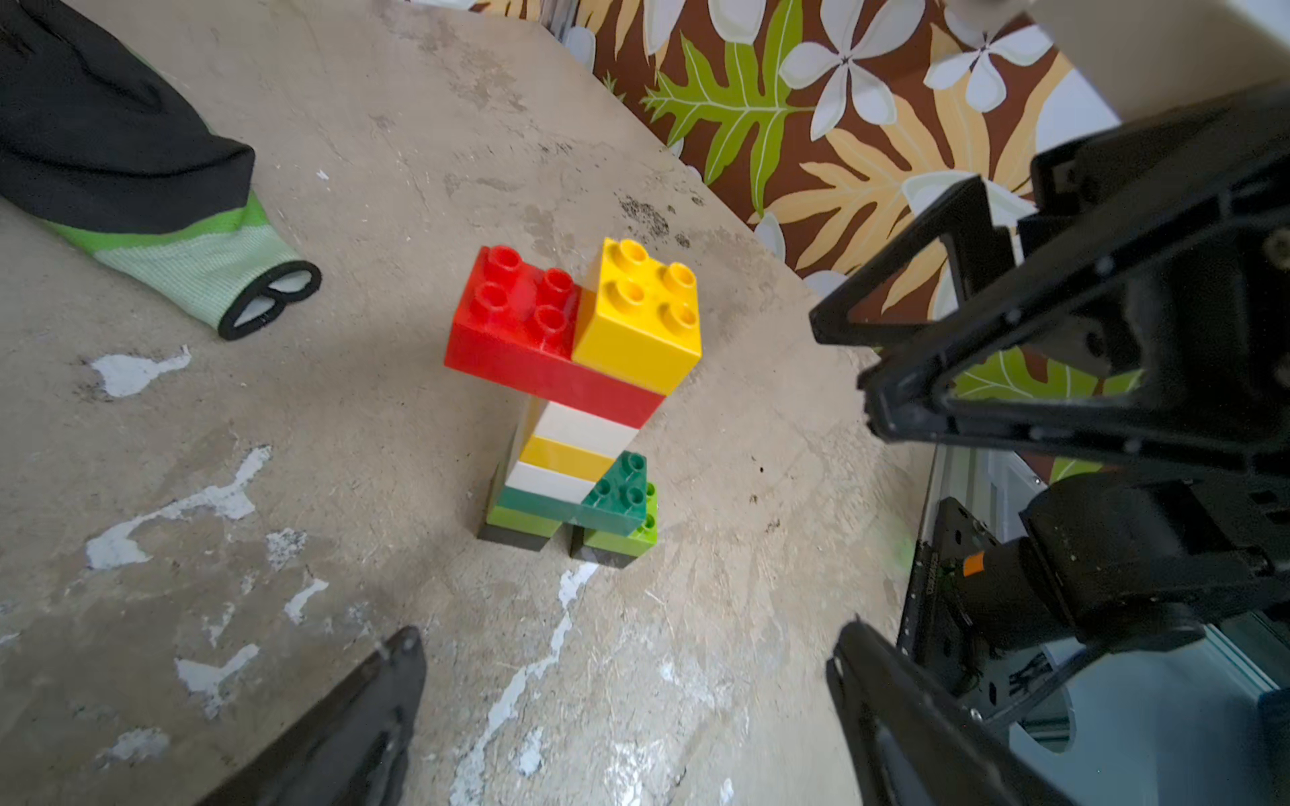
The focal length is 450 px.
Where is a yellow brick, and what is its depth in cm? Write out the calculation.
Pixel: (638, 340)
Edge pixels: (620, 380), (665, 265)
Size in pixels = √((665 - 620)² + (380 - 265)²) = 123 px
Physical size ≈ 3.5 cm
Distance = focal length × physical size / size in pixels = 450 × 3.5 / 123 = 12.8 cm
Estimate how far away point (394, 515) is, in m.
0.21
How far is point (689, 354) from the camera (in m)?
0.12
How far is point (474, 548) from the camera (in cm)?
21.7
